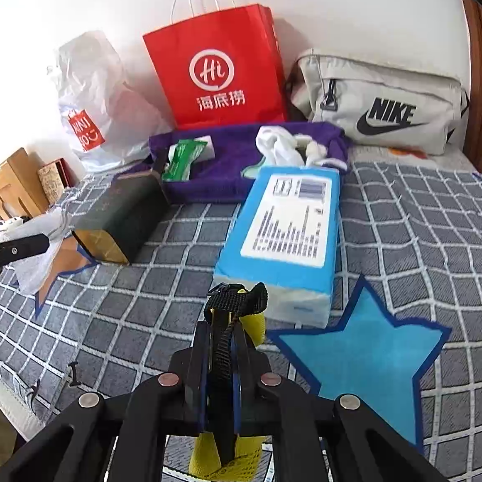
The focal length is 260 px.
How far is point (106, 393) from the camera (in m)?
0.200
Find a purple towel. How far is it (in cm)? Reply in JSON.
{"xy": [215, 181], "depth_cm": 31.6}
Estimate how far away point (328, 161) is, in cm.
26.4
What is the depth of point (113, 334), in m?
0.240
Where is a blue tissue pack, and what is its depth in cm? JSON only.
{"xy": [282, 241], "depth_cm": 19.3}
